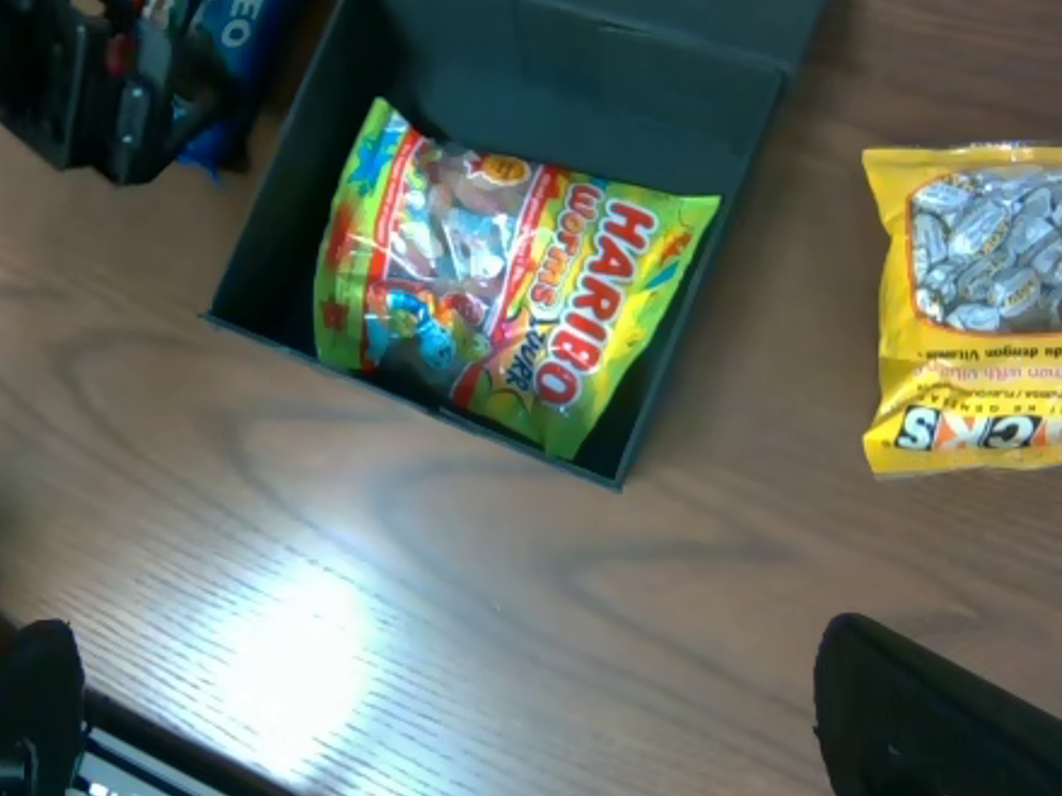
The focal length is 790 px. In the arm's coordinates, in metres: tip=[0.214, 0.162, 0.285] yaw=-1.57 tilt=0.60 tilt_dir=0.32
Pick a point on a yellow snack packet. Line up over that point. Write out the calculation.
Yellow snack packet: pixel (1012, 300)
Where the gripper would land: (570, 546)
Offset right in the picture ≈ 0.183 m
Offset up in the picture ≈ 0.104 m
Picture right, in the arm's axes = (cos(yaw), sin(yaw)) = (cos(-1.57), sin(-1.57)) = (0.001, -1.000)
Picture up, in the arm's axes = (-sin(yaw), cos(yaw)) = (1.000, 0.001)
Move = offset right × picture right + offset up × picture up = 0.183 × (0.001, -1.000) + 0.104 × (1.000, 0.001) = (0.104, -0.183) m
Target = tip + move = (0.214, 0.162) + (0.104, -0.183) = (0.318, -0.021) m
Distance to move = √(0.104² + (-0.183)²) = 0.210 m
Lined up before the move (within 0.02 m)? 0.210 ≥ 0.02, so no
